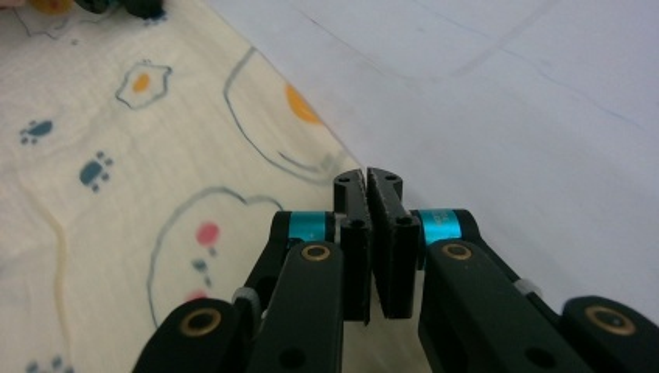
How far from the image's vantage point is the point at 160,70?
0.166m

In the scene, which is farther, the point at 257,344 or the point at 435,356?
the point at 435,356

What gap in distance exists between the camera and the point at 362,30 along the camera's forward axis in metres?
0.149

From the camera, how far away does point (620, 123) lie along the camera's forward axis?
110mm

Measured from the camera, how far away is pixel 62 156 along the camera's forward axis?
0.156m

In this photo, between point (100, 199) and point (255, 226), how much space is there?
0.073m

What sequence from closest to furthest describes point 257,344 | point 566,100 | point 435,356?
1. point 257,344
2. point 435,356
3. point 566,100

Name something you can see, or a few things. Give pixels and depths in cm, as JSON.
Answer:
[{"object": "cloth", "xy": [117, 156], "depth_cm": 14.9}]

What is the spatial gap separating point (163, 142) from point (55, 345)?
0.278 ft

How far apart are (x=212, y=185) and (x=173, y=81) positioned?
64 millimetres

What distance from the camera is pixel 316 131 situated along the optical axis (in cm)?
13.3

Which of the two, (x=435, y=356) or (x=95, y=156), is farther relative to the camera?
(x=95, y=156)

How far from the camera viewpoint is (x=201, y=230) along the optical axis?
0.412 ft

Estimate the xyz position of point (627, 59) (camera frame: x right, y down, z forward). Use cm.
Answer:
(10.5, -4.5, 11.9)

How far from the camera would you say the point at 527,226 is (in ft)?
0.339

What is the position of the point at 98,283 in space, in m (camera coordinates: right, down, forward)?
(-0.086, 0.037, 0.125)

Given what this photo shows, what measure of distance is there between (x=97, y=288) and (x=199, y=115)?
0.079 meters

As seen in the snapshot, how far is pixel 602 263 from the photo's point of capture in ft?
0.313
